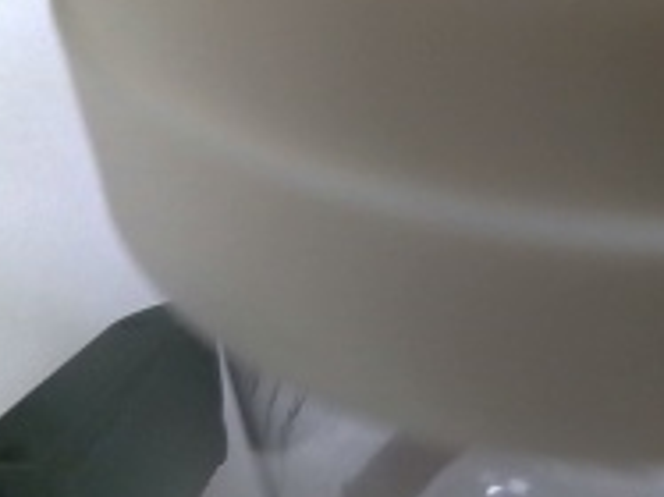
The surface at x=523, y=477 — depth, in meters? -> 0.131
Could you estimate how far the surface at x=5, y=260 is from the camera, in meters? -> 0.199
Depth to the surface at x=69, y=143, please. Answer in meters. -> 0.240
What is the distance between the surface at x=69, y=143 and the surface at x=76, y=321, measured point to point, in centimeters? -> 7.8
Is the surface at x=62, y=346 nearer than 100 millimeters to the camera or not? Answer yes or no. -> No
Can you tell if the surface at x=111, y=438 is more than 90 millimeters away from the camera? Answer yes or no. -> No
